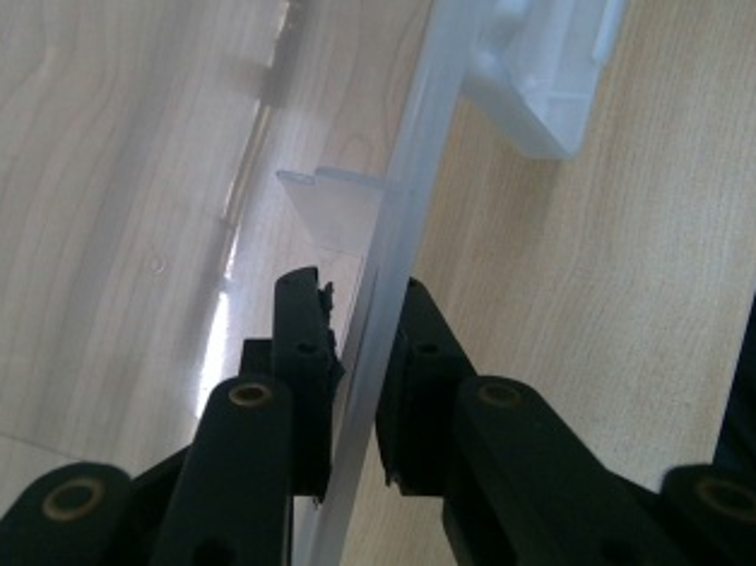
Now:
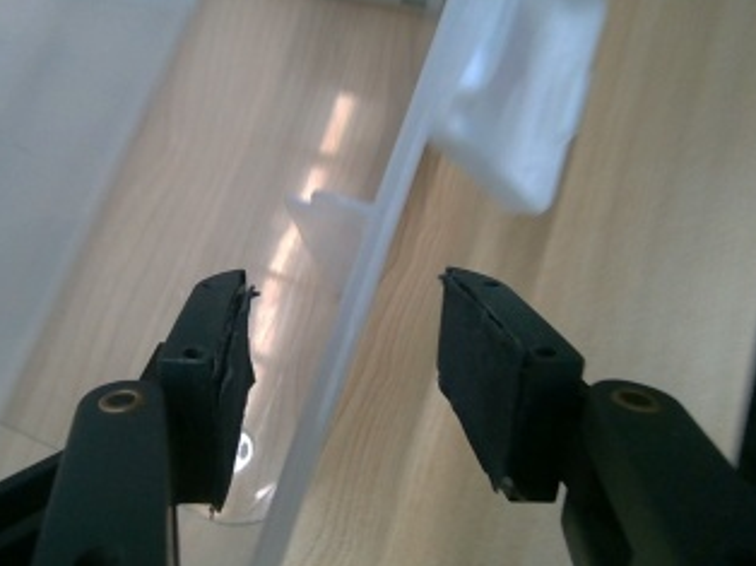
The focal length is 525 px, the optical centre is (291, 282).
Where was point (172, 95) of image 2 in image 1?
[120, 34]
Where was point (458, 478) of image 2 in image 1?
hidden
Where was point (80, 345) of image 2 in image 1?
[49, 325]
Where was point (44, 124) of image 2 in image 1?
out of view
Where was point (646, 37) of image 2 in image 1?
out of view
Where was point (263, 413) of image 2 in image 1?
hidden
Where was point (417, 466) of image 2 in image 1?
hidden
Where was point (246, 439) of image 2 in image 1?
hidden
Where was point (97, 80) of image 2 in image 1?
[31, 20]
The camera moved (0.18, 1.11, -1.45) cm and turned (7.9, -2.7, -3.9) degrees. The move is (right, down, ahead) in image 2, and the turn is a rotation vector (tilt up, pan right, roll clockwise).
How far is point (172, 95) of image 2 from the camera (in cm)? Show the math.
In image 1: (120, 34)
Lens distortion: small
Without the rotation = (120, 34) rotated by (-7.9, 2.7, 3.9) degrees = (169, 111)
Parallax in y = 111 - 95 = 16 px
Pixels from centre = 111 - 282 = -171 px
Depth = (focal length * move down - pixels from centre * move ahead) / parallax = (525 * 1.11 - (-171) * (-1.45)) / 16 = (582.75 - 247.95) / 16 = 334.8 / 16 = 20.9 cm
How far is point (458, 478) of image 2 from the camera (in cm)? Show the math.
In image 1: hidden, so can't triangulate
Estimated depth ~ 17.1 cm
